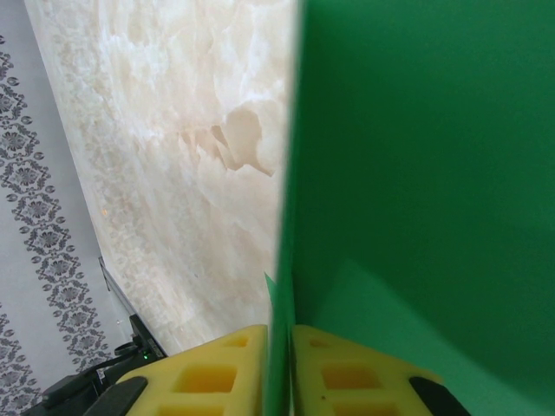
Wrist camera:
What's the distance from my viewpoint to the surface at x=347, y=244?
I'd say 10.9 cm.
Is the surface at x=447, y=279 nearer to the point the photo was taken from than the surface at x=264, y=186? Write 1 for yes and 0 for no.
1
Depth of the surface at x=232, y=162 minus depth of the surface at x=517, y=81?
9.2 cm farther.
